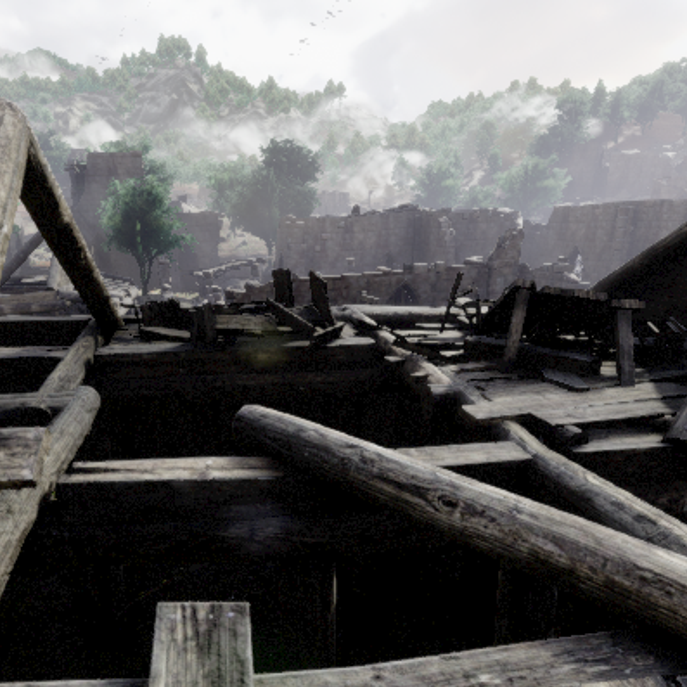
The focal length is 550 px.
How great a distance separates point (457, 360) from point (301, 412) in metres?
4.66

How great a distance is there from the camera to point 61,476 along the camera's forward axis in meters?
4.26

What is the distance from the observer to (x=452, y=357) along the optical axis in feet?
26.2

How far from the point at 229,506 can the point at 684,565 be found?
3155 mm

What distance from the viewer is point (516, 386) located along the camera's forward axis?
684 centimetres

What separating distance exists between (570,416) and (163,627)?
4.68 meters

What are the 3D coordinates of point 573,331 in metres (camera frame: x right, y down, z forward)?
(3.64, -0.11, 9.78)

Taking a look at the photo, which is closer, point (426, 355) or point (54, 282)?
point (426, 355)

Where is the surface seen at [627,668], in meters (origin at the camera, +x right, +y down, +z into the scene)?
(1.41, 1.65, 2.81)

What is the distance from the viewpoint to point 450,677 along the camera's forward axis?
8.79 feet

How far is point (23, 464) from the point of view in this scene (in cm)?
313

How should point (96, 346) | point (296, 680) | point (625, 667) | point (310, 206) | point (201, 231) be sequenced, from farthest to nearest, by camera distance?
1. point (310, 206)
2. point (201, 231)
3. point (96, 346)
4. point (625, 667)
5. point (296, 680)

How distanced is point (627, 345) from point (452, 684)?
17.7 ft

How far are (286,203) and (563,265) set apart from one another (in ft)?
107

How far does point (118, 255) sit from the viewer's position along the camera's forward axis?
43698mm

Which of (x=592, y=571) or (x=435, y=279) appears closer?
(x=592, y=571)

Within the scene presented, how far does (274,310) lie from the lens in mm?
8807

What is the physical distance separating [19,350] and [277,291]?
4937 millimetres

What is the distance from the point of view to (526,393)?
6604 mm

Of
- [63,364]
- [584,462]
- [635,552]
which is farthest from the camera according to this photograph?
[63,364]

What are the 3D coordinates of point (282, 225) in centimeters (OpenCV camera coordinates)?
(-503, -889, 4464)

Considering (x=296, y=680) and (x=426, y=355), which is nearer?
(x=296, y=680)

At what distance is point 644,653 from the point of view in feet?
9.59
